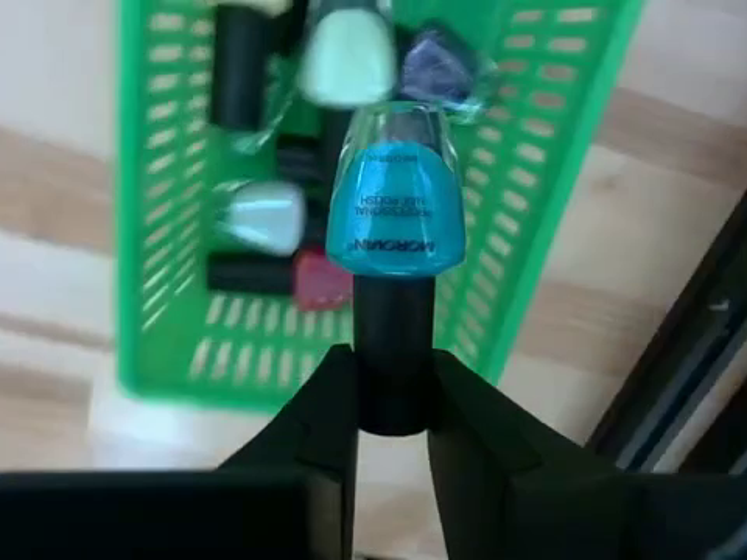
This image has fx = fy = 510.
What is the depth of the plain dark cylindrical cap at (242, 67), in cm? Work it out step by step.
Physical span ≈ 1.4 cm
Endpoints: (213, 66), (266, 69)
Span in pixels = sqrt((266 - 213)^2 + (69 - 66)^2) = 53 px
Depth = focal length * physical span / span in pixels = 510 * 1.4 / 53 = 13.5 cm
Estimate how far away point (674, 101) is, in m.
0.18
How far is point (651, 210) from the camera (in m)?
0.19
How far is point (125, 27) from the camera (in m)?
0.11
